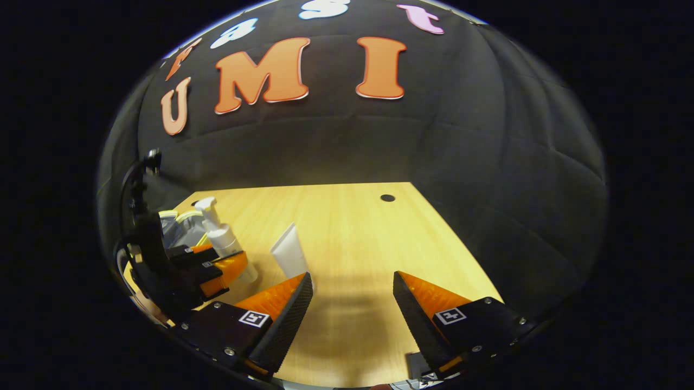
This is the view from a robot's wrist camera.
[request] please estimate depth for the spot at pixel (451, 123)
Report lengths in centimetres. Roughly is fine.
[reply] 52
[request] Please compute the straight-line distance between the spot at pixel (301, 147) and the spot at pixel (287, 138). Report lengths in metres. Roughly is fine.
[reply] 0.06
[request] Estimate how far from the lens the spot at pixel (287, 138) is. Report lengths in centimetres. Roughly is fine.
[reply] 56
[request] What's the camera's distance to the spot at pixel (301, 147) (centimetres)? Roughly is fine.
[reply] 59
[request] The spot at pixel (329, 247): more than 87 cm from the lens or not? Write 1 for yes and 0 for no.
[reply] 0
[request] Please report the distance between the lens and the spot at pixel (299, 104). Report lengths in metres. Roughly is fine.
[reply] 0.48
